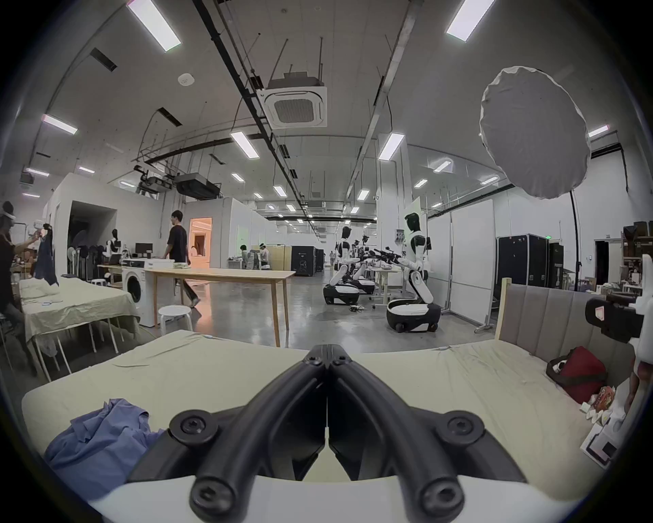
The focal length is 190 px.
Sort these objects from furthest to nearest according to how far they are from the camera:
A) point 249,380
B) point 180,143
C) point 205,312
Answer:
point 180,143
point 205,312
point 249,380

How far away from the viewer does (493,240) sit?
1918 millimetres

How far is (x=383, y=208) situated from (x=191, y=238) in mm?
7056

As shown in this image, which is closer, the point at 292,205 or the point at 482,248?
the point at 482,248

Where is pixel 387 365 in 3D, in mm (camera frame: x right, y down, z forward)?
(266, 454, 750)

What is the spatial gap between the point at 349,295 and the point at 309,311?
822 millimetres

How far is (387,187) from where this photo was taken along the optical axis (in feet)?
18.70

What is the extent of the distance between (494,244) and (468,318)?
1.19 metres

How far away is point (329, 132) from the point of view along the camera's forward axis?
17.970 ft

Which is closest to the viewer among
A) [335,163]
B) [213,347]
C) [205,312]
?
[213,347]

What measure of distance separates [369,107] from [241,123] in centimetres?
356.4

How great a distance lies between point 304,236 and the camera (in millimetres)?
8225

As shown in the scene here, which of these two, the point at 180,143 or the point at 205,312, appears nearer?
the point at 205,312

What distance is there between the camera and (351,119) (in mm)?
4695

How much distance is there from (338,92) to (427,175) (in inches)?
195.38

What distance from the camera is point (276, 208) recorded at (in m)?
8.27

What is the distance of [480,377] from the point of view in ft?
1.72

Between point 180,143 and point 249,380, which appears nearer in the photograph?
point 249,380

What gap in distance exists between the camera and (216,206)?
20.498 ft

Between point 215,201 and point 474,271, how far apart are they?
784.5 centimetres

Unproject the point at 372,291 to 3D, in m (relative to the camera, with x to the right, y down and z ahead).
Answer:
(1.164, 0.753, 4.755)

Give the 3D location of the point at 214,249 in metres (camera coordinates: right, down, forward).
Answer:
(-4.092, -0.462, 6.261)

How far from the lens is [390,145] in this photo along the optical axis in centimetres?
358.2
